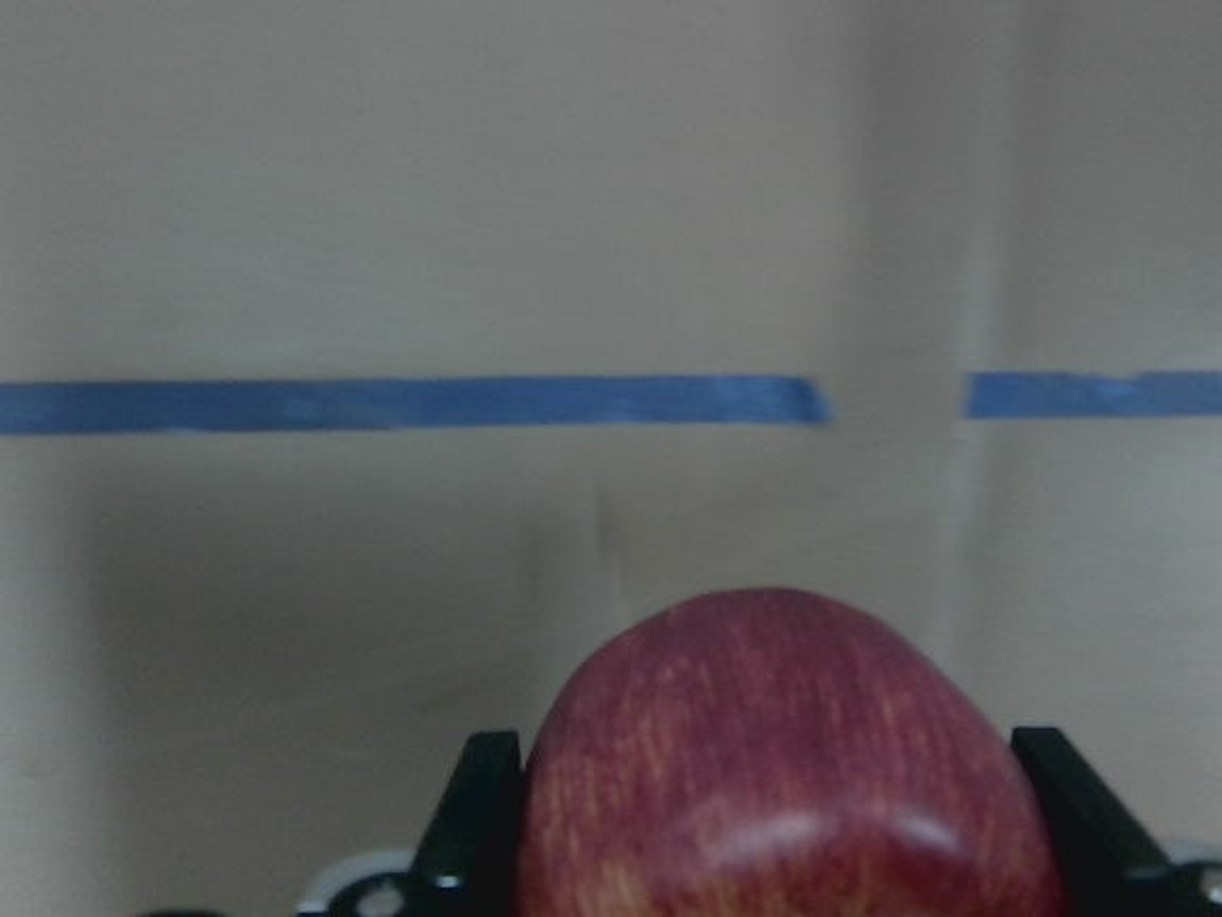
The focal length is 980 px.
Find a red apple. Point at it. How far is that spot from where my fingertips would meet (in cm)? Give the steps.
Where the fingertips would meet: at (760, 764), depth ≈ 16.0 cm
Red apple: at (756, 756), depth ≈ 14.1 cm
Forward = object depth - fingertip depth = 14.1 - 16.0 = -1.9 cm
Right of the fingertips ≈ -0.2 cm
Down from the fingertips ≈ -0.8 cm
Total distance = sqrt(forward^2 + right^2 + down^2) = sqrt((-1.9)^2 + (-0.2)^2 + (-0.8)^2) = 2.1 cm
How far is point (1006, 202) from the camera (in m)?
0.190
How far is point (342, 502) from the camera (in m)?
0.183
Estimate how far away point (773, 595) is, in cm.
16.9
